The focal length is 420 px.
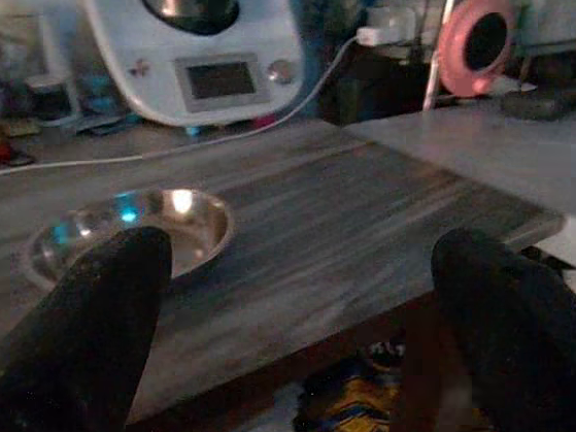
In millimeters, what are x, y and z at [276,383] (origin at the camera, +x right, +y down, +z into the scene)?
(-6, 96, 237)

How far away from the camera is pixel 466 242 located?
93mm

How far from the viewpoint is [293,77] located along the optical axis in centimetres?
60.6

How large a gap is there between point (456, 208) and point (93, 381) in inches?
14.45

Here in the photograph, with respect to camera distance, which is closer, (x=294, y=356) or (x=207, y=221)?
(x=294, y=356)

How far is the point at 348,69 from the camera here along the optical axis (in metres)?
0.820

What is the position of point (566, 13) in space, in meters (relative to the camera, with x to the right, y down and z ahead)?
(0.471, -0.342, 0.724)

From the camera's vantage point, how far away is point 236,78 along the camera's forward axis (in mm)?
575

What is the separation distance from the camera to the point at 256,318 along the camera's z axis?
0.847 feet

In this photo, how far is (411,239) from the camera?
33.6 centimetres

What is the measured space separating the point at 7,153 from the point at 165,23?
0.257m

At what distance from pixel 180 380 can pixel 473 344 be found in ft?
0.576

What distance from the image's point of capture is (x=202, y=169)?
46.3cm

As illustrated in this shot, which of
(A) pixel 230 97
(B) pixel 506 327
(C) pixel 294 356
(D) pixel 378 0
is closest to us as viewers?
(B) pixel 506 327

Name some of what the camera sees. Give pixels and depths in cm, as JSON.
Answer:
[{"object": "dark wooden bench", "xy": [336, 228], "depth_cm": 35.1}, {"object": "steel bowl", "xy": [188, 235], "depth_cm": 30.9}]

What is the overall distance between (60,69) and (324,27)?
453 millimetres

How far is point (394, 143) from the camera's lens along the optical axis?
0.533m

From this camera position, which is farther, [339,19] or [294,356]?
[339,19]
